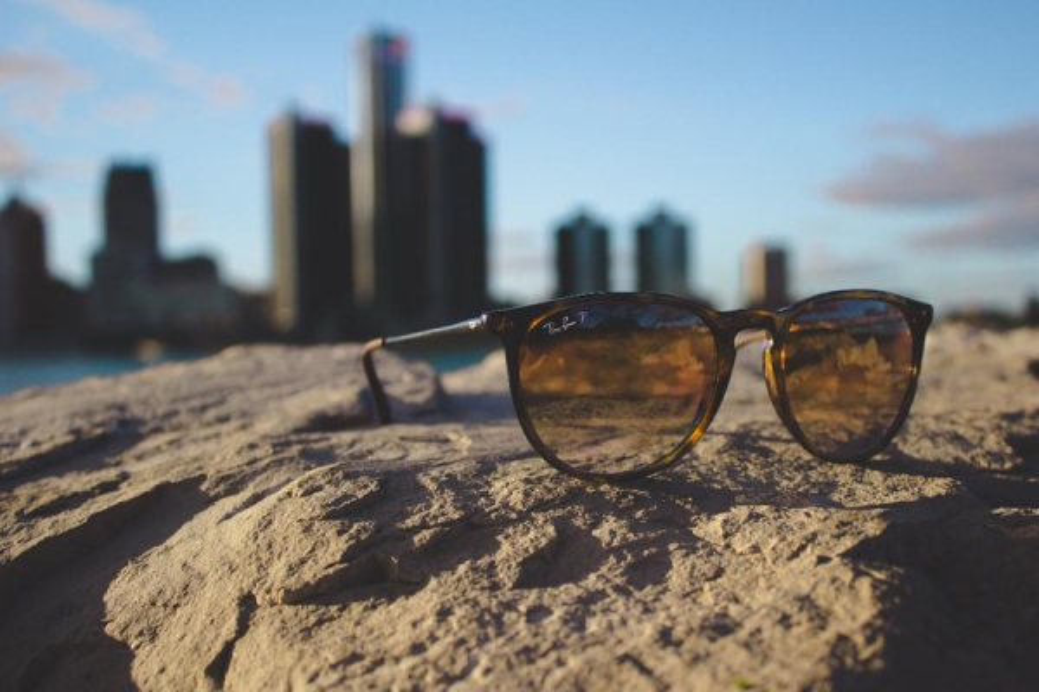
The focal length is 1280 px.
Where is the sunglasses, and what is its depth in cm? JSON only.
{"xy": [684, 369], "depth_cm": 38.6}
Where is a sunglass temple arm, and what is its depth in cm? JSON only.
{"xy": [400, 339], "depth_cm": 43.1}
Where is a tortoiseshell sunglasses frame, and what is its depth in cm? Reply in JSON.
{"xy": [726, 358], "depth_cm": 38.7}
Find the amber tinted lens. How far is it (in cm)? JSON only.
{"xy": [615, 383], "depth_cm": 37.8}
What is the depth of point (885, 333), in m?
0.431
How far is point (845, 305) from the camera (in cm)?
42.0
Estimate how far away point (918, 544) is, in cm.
32.2
